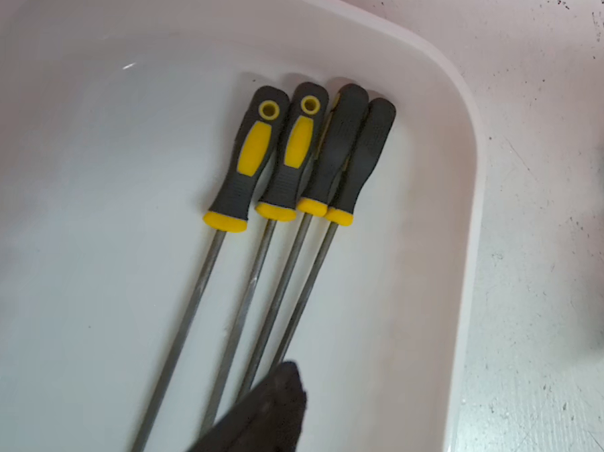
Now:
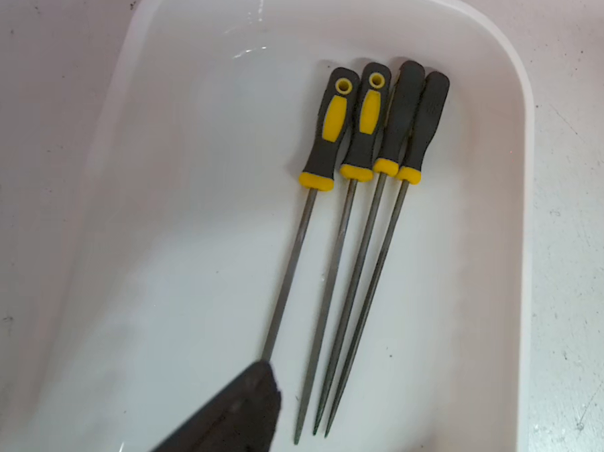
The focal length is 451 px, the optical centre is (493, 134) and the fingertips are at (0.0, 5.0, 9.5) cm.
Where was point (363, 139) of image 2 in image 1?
[288, 173]
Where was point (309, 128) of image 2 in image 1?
[223, 156]
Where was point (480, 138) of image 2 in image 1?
[425, 175]
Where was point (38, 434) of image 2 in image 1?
out of view
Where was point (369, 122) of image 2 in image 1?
[297, 154]
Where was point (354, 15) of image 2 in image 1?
[289, 31]
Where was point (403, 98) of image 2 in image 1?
[340, 127]
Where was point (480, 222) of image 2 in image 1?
[416, 269]
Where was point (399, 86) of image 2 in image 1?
[336, 113]
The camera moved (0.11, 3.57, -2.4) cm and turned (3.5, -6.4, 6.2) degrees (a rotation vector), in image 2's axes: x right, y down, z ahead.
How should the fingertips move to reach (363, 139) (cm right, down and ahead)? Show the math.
Match in image 1: (288, 173)
Lens distortion: small
Corrected for the turn = (288, 173) rotated by (-3.5, 6.4, -6.2) degrees = (351, 217)
Shift in y = 217 - 139 = 78 px
Pixels from centre = 217 - 134 = 83 px
Depth = (focal length × move down - pixels from centre × move ahead) / shift = (451 × 3.57 - 83 × (-2.4)) / 78 = (1610.07 - (-199.2)) / 78 = 1809.27 / 78 = 23.2 cm
Right of the camera = (x - centre x) × depth / focal length = (363 - 493) × 23.2 / 451 = -6.7 cm
Down from the camera = (y - centre y) × depth / focal length = (139 - 134) × 23.2 / 451 = 0.3 cm
From the fingertips = (right, down, depth) - fingertips = (-6.7, 0.3, 23.2) - (0.0, 5.0, 9.5) = (-6.7, -4.7, 13.7) cm
Between the fingers? no
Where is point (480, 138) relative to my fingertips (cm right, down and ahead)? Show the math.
Match in image 1: (425, 175)
Lens distortion: small
Corrected for the turn = (425, 175) rotated by (-3.5, 6.4, -6.2) degrees = (482, 207)
Shift in y = 207 - 138 = 69 px
Pixels from centre = 207 - 134 = 73 px
Depth = (focal length × move down - pixels from centre × move ahead) / shift = (451 × 3.57 - 73 × (-2.4)) / 69 = (1610.07 - (-175.2)) / 69 = 1785.27 / 69 = 25.9 cm
Right of the camera = (x - centre x) × depth / focal length = (480 - 493) × 25.9 / 451 = -0.7 cm
Down from the camera = (y - centre y) × depth / focal length = (138 - 134) × 25.9 / 451 = 0.2 cm
From the fingertips = (right, down, depth) - fingertips = (-0.7, 0.2, 25.9) - (0.0, 5.0, 9.5) = (-0.7, -4.8, 16.4) cm
Between the fingers? no
